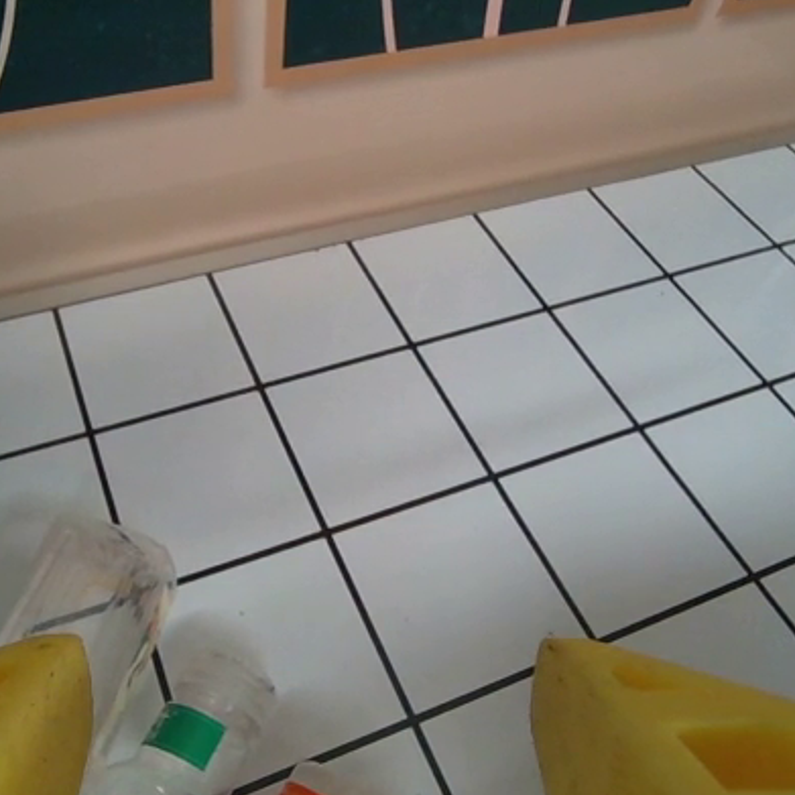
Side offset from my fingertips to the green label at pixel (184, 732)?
left: 2 inches
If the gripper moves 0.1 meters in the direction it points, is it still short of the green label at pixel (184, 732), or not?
yes
